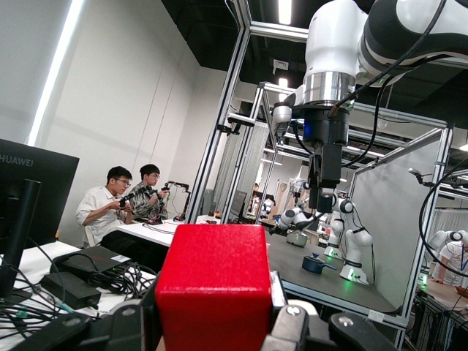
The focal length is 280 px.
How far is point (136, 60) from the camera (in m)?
3.372
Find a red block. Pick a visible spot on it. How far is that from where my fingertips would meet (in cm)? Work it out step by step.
Where the fingertips would meet: at (218, 285), depth ≈ 16.4 cm
Red block: at (213, 287), depth ≈ 11.2 cm
Forward = object depth − fingertip depth = 11.2 − 16.4 = -5.2 cm
Right of the fingertips ≈ 0.1 cm
Down from the fingertips ≈ -1.9 cm
Total distance = √(forward² + right² + down²) = √((-5.2)² + 0.1² + (-1.9)²) = 5.5 cm
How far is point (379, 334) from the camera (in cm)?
9.9
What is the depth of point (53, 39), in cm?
232.8
